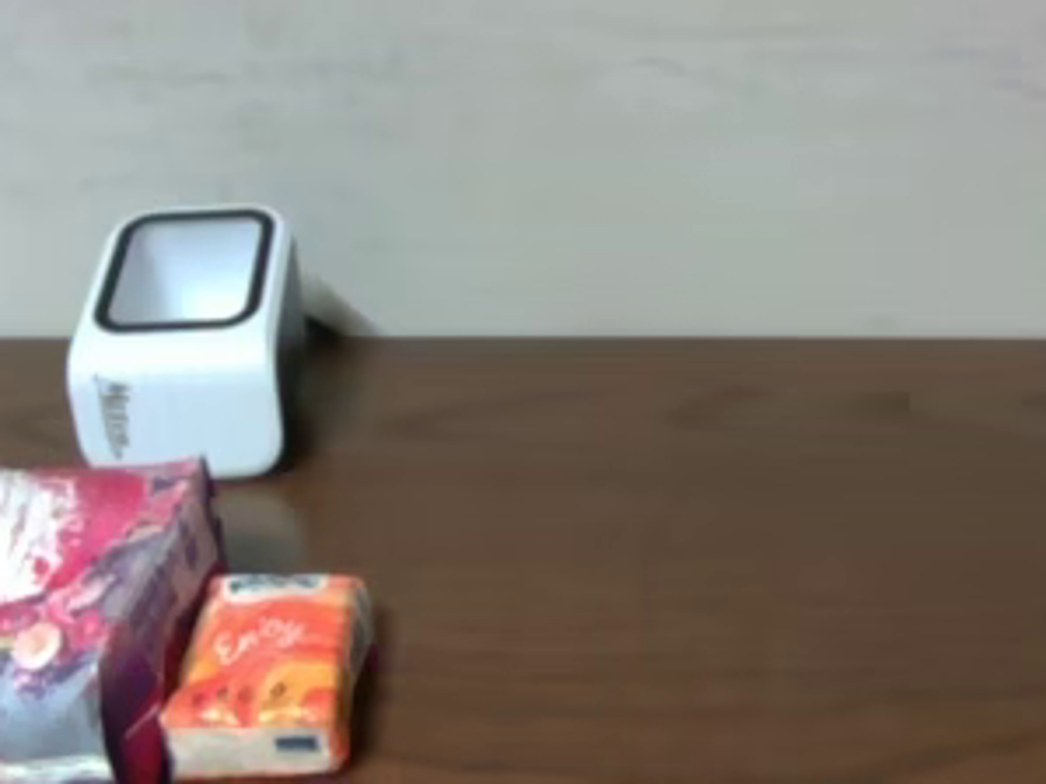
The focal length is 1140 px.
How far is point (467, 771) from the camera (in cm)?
33.9
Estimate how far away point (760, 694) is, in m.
0.364
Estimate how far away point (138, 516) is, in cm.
36.0
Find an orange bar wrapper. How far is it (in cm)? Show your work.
Location: (281, 638)
Edges: (183, 677), (355, 677)
Apparent size = 355 - 183 = 172 px
True size: about 5.1 cm
Distance from the camera = focal length * true size / apparent size = 1140 * 5.1 / 172 = 33.8 cm
